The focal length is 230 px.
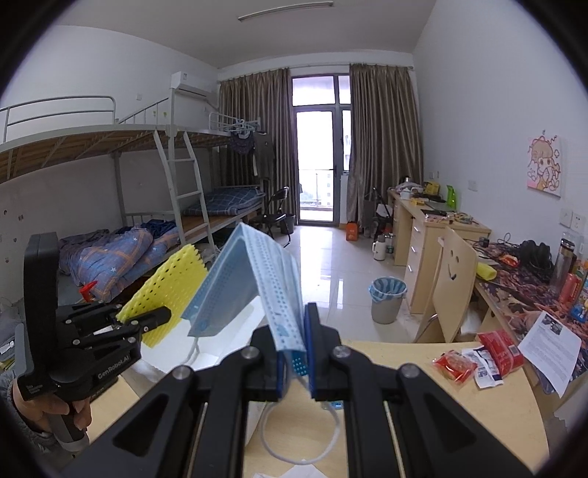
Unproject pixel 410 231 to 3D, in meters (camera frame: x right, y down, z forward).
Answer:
(1.199, -0.197, 2.106)

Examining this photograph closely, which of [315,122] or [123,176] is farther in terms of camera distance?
[315,122]

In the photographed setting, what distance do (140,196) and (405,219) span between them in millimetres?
3027

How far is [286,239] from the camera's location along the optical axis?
10.436 ft

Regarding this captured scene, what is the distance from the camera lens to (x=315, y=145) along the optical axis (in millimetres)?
3341

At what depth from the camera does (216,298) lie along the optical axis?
0.475 feet

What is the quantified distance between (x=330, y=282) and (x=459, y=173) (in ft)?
5.47

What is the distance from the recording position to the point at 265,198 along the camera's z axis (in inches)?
140.20

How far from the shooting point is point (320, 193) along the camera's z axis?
142.27 inches

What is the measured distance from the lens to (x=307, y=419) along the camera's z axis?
263mm

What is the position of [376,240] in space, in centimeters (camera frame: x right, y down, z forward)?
(97.0, -11.6, 253.7)

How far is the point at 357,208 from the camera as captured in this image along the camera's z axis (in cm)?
328.9

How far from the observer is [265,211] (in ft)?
11.77

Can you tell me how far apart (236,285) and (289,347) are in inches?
3.14

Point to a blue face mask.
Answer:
(257, 283)

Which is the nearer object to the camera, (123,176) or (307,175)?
(123,176)

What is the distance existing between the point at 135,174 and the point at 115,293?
175.3cm

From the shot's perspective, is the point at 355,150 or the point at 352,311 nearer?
the point at 352,311
